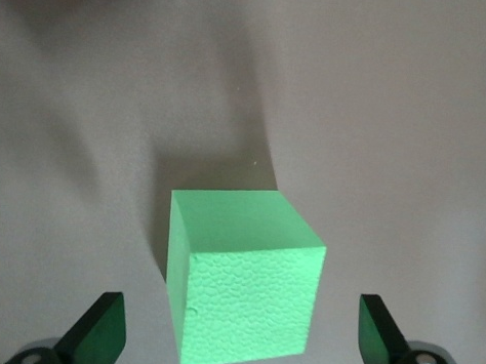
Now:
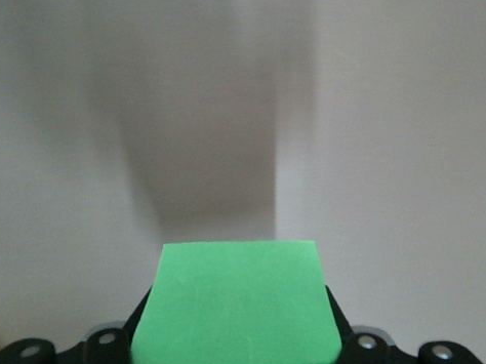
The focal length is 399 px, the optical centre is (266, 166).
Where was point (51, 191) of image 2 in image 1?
out of view
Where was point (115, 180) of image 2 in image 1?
out of view
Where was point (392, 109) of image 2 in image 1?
[112, 186]
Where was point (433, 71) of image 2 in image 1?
[141, 141]
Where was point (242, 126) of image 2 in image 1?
out of view
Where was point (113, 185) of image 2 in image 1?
out of view
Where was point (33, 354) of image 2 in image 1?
on the gripper
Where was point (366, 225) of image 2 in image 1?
[135, 294]
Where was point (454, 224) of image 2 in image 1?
hidden
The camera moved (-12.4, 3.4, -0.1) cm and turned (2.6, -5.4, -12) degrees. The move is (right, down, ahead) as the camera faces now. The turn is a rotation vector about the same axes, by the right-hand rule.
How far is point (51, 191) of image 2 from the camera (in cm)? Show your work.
Match in image 1: out of view, so can't triangulate
Depth ≈ 19.2 cm
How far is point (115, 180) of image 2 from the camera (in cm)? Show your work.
Match in image 1: out of view, so can't triangulate
Depth ≈ 19.5 cm
